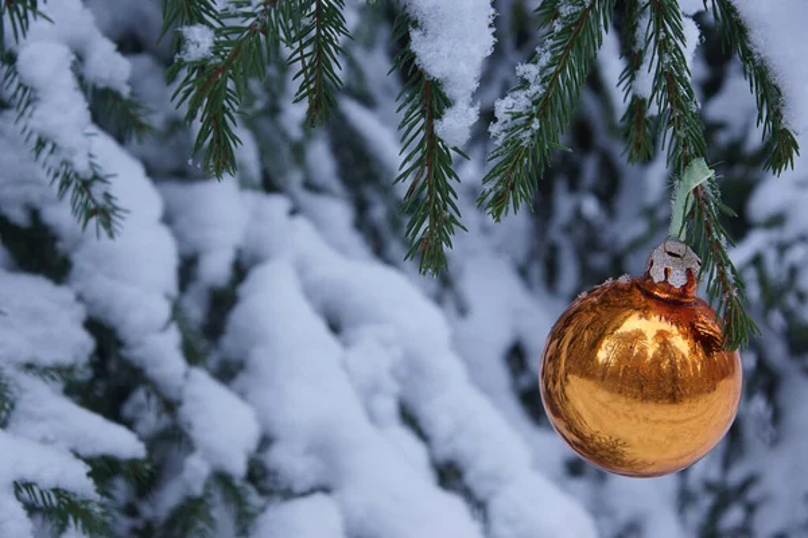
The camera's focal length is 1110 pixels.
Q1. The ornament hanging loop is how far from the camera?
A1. 31.5 cm

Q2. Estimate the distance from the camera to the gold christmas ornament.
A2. 33.0 cm

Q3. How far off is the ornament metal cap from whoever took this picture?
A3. 33.5 cm

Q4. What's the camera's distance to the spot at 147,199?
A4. 48.4 cm

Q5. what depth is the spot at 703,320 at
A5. 33.6 cm

